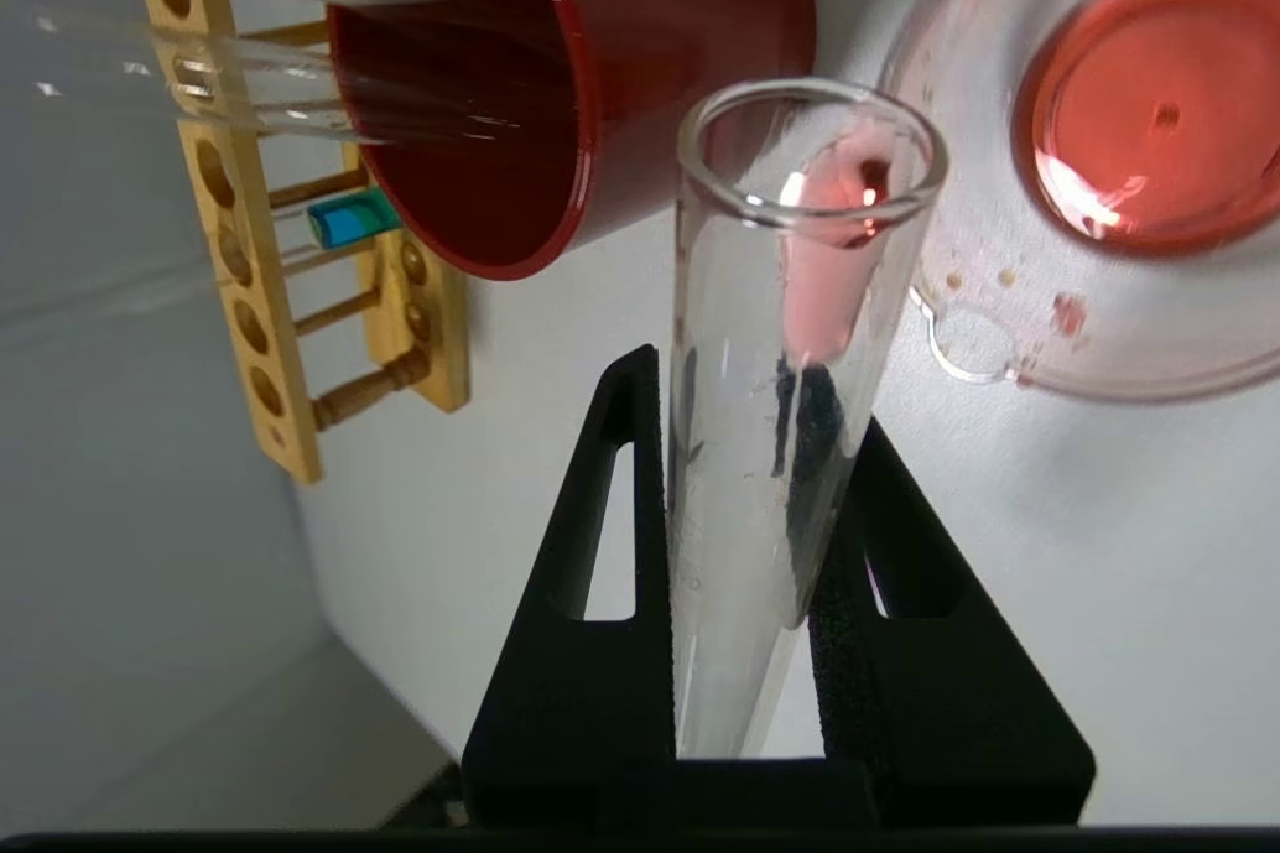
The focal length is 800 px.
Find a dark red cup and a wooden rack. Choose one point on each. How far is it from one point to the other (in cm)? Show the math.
Dark red cup: pixel (546, 112), depth ~ 20.3 cm
Wooden rack: pixel (409, 300), depth ~ 35.8 cm
Offset across the image ~ 8.8 cm
Depth offset = 35.8 - 20.3 = 15.5 cm
Total distance = sqrt(offset across the image**2 + depth offset**2) = sqrt(8.8**2 + 15.5**2) = 17.8 cm
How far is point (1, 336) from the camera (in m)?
0.421
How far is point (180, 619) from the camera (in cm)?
60.3
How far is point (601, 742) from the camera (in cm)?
6.9
